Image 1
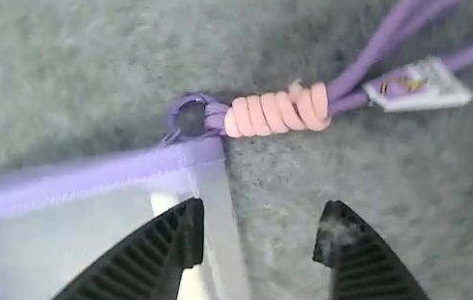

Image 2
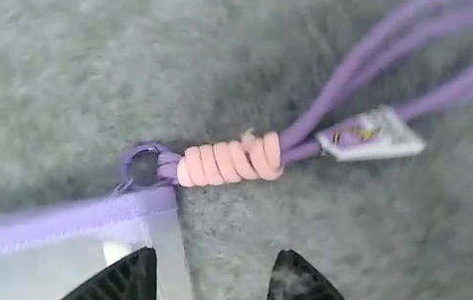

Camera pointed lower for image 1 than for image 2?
Yes
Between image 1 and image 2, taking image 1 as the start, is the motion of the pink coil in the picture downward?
Yes
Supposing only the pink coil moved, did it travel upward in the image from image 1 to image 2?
No
